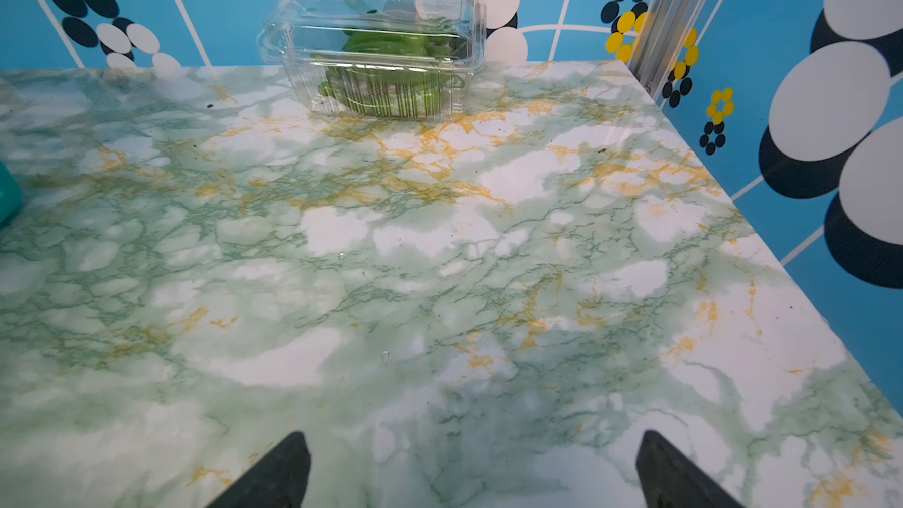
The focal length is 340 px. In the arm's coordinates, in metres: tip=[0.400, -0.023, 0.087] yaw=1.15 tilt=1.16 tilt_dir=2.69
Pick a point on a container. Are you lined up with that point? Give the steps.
Container: pixel (376, 44)
Where the gripper would land if it went straight down: (452, 492)
Error right in the picture ≈ -0.073 m
Error up in the picture ≈ 0.283 m
Picture right, in the arm's axes = (cos(yaw), sin(yaw)) = (cos(1.15), sin(1.15)) = (0.408, 0.913)
Picture up, in the arm's axes = (-sin(yaw), cos(yaw)) = (-0.913, 0.408)
Move = error right × picture right + error up × picture up = -0.073 × (0.408, 0.913) + 0.283 × (-0.913, 0.408) = (-0.288, 0.049) m
Goal = tip + move = (0.400, -0.023) + (-0.288, 0.049) = (0.112, 0.026) m
Distance to move = √((-0.288)² + 0.049²) = 0.292 m
Lined up (within 0.02 m)? 0.292 ≥ 0.02, so no
